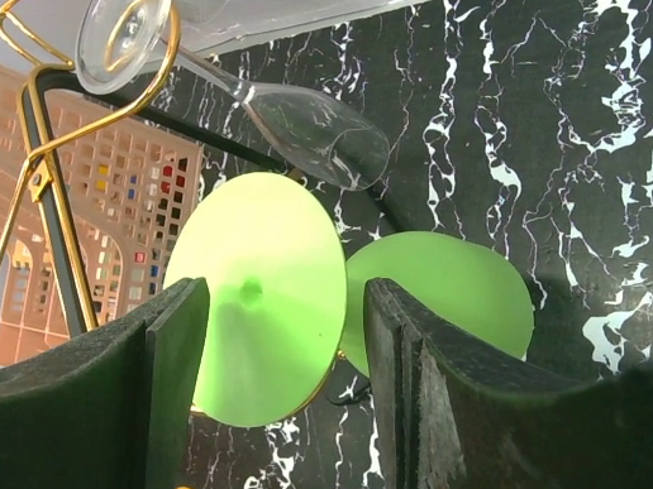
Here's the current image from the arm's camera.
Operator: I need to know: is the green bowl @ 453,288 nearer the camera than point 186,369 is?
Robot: no
